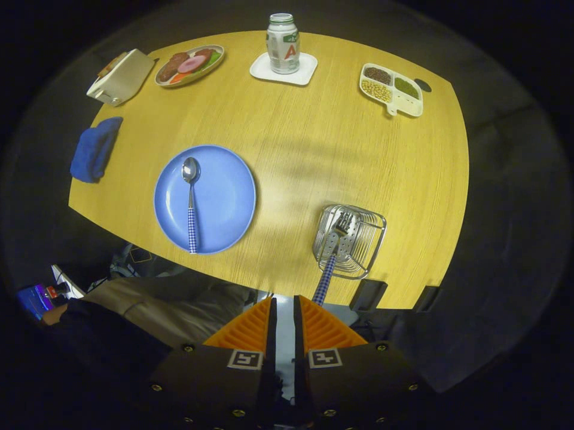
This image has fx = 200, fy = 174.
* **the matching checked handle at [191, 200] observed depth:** 31.8 cm
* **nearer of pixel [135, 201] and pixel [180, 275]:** pixel [135, 201]
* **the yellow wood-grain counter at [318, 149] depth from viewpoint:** 33.3 cm
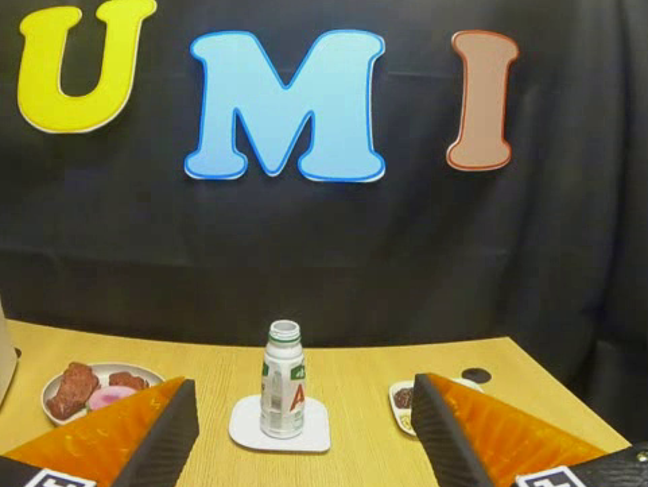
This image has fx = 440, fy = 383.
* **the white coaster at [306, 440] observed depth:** 53.2 cm
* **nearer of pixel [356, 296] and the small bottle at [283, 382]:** the small bottle at [283, 382]
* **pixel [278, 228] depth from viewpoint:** 75.2 cm
